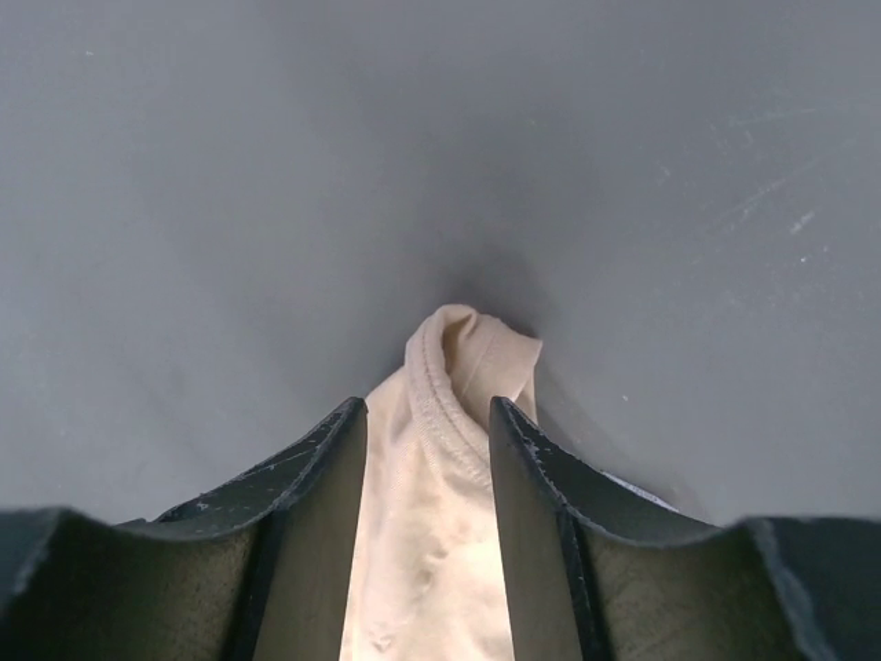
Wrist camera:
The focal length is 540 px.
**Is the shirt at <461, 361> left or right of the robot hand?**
right

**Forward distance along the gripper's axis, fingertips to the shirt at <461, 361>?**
3.2 cm

